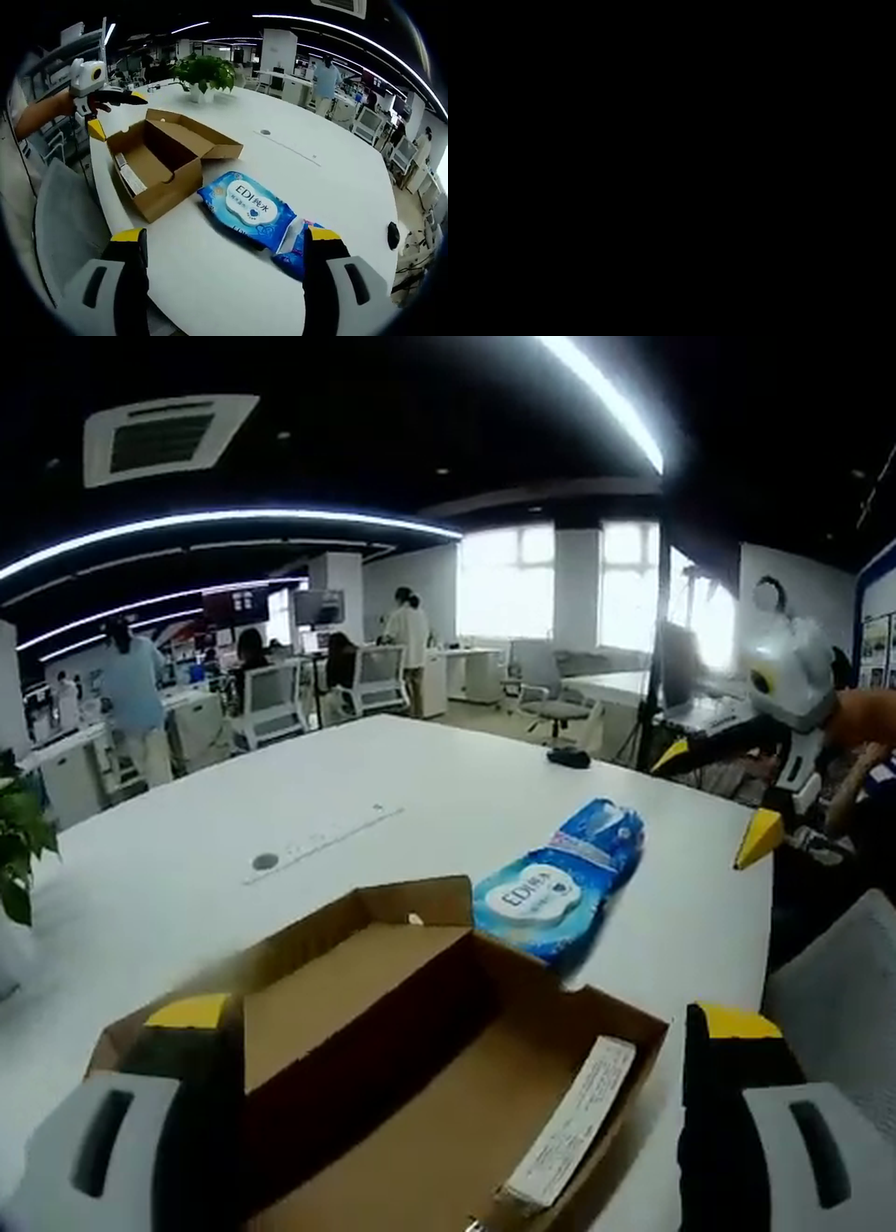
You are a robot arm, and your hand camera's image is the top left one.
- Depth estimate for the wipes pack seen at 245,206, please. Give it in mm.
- It's 263 mm away.
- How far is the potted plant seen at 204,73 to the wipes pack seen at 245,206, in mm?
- ~660 mm
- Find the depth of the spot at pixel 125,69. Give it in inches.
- The spot at pixel 125,69 sits about 153.1 in away.
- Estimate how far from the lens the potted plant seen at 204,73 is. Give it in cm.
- Roughly 62.9 cm.
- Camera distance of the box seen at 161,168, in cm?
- Looks like 38.0 cm.
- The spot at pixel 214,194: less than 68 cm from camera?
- yes
